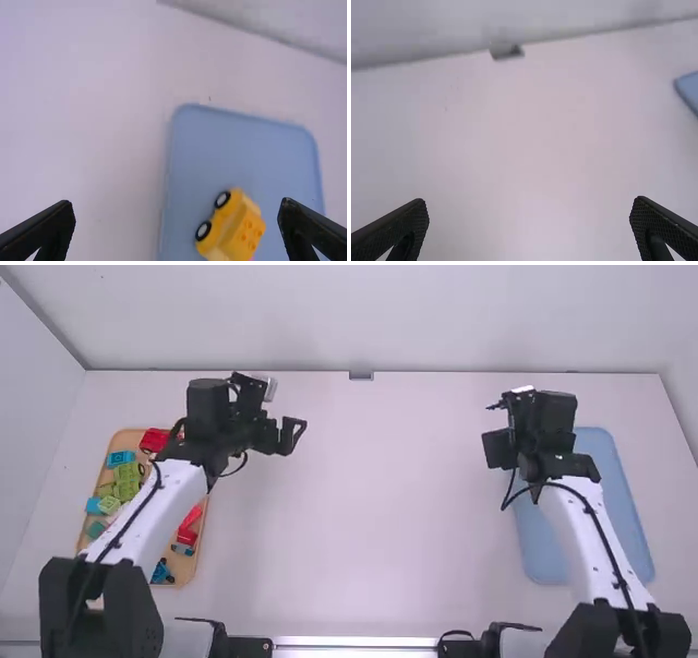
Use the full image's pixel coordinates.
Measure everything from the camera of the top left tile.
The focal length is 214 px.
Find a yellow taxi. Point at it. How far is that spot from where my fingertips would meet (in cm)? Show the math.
Where the fingertips would meet: pixel (175, 210), depth ≈ 9.5 cm
Yellow taxi: pixel (231, 221), depth ≈ 26.8 cm
Ahead = object depth − fingertip depth = 26.8 − 9.5 = 17.3 cm
Right of the fingertips ≈ 7.1 cm
Down from the fingertips ≈ 7.7 cm
Straight-line distance = √(ahead² + right² + down²) = √(17.3² + 7.1² + 7.7²) = 20.2 cm
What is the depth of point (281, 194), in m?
0.345
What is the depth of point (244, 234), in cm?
25.0
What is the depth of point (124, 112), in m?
0.304
